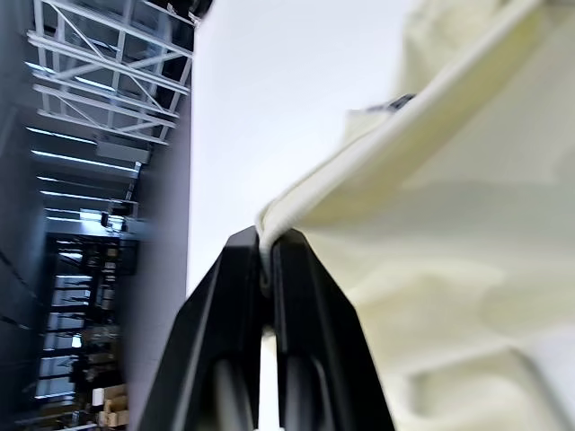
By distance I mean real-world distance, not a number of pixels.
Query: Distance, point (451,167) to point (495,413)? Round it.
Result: My estimate is 13 centimeters.
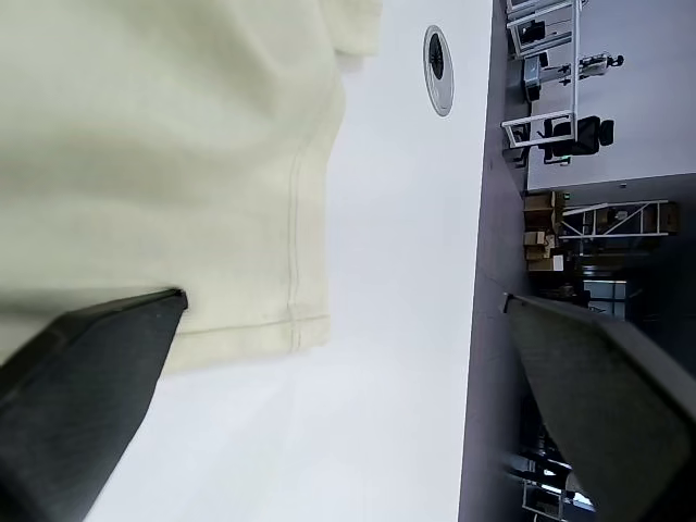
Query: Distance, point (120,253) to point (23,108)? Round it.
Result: My estimate is 4 centimeters.
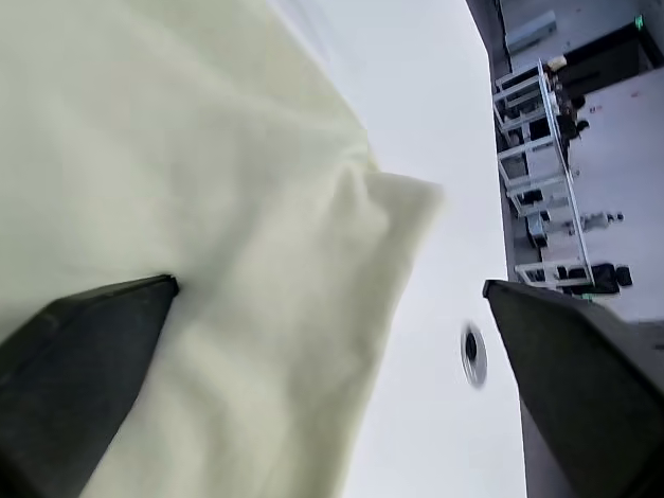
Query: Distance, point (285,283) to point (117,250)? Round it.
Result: My estimate is 5 centimeters.
